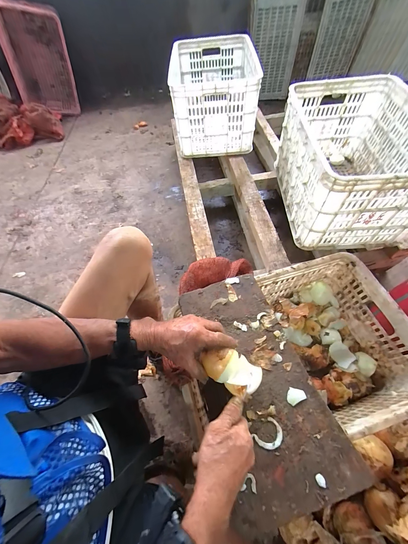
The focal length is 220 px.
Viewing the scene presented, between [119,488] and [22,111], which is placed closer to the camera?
[119,488]

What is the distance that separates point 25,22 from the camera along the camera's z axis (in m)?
1.22

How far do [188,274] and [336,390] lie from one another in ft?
1.67

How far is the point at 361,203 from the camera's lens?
0.56m

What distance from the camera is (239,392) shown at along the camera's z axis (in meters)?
0.38

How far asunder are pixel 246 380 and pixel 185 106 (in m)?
1.00

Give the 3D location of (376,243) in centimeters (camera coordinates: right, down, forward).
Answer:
(56.2, -9.3, 70.6)

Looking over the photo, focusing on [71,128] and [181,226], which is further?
[71,128]

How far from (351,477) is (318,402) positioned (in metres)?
0.10

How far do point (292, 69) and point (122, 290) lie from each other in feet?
6.30

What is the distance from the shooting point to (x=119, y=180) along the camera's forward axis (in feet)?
3.97

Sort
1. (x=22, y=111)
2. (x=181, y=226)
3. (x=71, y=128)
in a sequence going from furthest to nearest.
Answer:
(x=71, y=128), (x=22, y=111), (x=181, y=226)

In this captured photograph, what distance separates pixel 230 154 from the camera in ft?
3.44

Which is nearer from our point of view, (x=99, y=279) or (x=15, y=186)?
(x=99, y=279)

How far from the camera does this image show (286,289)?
2.167ft

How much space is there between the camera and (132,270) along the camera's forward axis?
42.2 cm

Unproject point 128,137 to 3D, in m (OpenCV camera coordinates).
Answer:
(-0.502, -0.893, 1.432)

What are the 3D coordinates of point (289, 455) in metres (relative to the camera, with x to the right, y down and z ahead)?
(0.145, 0.310, 0.365)

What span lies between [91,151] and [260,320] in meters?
1.49

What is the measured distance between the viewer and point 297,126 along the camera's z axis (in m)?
0.69

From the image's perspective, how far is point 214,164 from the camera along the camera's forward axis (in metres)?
1.20

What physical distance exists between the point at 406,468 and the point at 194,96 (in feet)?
4.11

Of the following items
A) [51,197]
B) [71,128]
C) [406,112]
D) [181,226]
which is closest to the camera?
[406,112]
